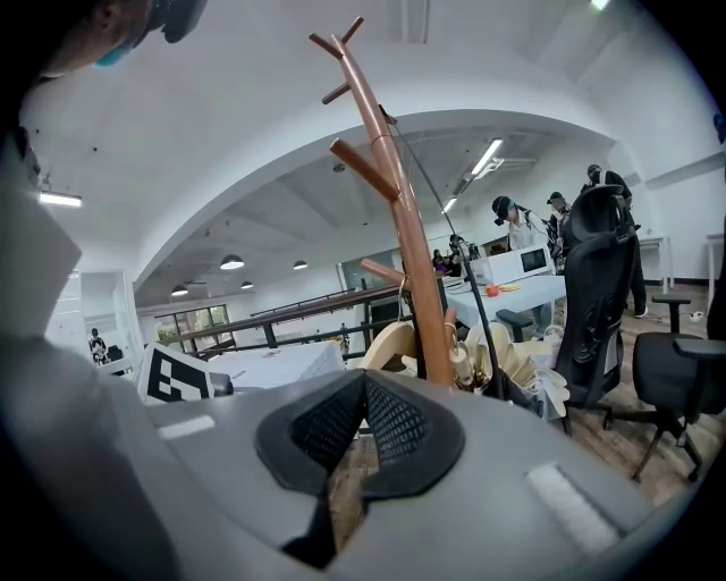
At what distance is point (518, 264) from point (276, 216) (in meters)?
4.538

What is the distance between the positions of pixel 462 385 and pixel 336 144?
0.422 meters

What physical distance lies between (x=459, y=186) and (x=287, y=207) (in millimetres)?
4075

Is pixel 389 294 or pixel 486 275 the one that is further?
pixel 486 275

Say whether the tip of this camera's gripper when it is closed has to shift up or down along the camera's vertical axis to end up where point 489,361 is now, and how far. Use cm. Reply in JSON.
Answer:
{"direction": "down", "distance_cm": 10.4}

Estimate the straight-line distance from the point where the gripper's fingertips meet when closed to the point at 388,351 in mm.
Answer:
110

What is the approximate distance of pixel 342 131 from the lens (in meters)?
0.957

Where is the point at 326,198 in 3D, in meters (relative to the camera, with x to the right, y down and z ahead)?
(-0.931, -2.064, 3.677)

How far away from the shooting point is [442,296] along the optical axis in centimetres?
98.7

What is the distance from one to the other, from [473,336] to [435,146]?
3792 millimetres

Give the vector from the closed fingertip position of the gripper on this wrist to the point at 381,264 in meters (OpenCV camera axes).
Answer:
(0.029, -0.084, 0.136)

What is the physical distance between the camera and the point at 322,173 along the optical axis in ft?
9.364

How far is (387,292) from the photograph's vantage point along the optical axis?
104.1 centimetres

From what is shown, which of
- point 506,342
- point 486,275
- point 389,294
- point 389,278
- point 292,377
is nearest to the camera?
point 389,278

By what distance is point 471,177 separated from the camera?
9.726ft

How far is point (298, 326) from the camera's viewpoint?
198.13 inches

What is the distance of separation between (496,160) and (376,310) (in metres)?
5.497

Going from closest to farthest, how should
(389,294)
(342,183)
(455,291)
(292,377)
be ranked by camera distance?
(292,377), (389,294), (455,291), (342,183)

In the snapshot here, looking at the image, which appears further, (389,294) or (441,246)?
(441,246)

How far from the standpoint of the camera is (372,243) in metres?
5.479

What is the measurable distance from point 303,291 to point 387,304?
2.973 metres

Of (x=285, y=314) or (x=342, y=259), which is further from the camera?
(x=342, y=259)

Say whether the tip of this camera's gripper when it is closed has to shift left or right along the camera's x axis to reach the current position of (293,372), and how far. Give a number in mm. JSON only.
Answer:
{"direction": "left", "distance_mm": 299}

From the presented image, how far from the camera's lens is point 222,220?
2.950 m

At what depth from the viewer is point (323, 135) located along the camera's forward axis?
3.203 feet

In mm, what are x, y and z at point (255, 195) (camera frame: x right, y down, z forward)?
(-2155, -1776, 2779)

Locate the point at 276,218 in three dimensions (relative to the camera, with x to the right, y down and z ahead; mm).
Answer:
(-2217, -1683, 3783)
